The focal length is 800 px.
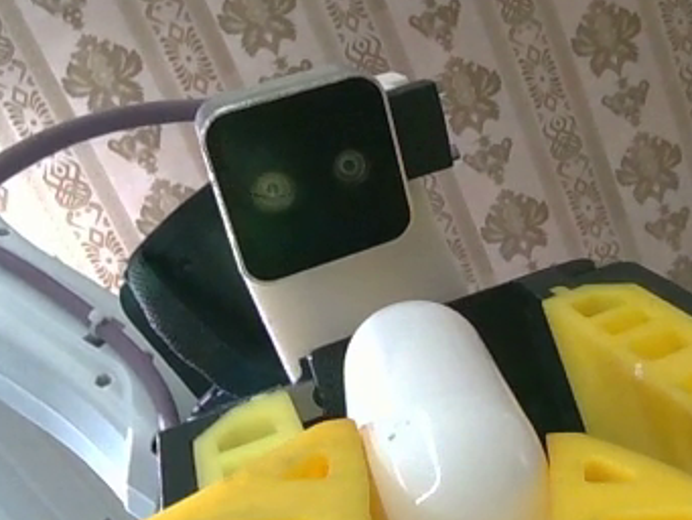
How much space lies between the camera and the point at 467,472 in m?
0.081

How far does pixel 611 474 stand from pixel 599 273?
104 mm

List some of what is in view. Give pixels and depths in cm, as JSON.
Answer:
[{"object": "case", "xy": [435, 439], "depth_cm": 8.3}]

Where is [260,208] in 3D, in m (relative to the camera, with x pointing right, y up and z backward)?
(-0.018, 0.012, -0.178)

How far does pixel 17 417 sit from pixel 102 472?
119mm

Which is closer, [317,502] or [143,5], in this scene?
[317,502]

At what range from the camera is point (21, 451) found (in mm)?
432

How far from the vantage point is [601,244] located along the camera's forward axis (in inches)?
29.85

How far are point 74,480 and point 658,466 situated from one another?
1.334 feet

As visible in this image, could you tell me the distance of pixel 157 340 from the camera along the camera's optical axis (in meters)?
0.332

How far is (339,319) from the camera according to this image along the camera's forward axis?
0.201 meters

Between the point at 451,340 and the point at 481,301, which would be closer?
the point at 451,340

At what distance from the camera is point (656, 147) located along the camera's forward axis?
2.387 feet

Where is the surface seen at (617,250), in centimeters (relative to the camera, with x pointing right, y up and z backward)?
(26.8, 0.8, -76.1)

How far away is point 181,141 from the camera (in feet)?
2.346

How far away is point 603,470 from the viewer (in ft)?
0.267

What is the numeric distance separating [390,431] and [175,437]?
0.085 m
